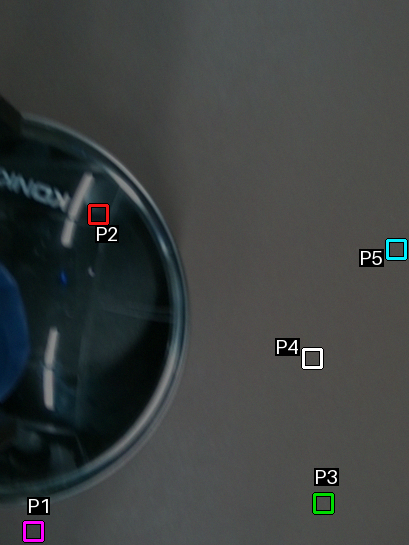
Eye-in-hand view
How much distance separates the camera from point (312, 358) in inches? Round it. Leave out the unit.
12
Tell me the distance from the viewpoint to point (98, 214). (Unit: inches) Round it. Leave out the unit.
9
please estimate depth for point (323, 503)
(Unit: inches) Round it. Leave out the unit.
12
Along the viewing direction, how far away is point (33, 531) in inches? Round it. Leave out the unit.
11
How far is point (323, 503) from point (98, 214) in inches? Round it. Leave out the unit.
9
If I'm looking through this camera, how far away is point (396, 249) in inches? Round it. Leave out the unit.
12
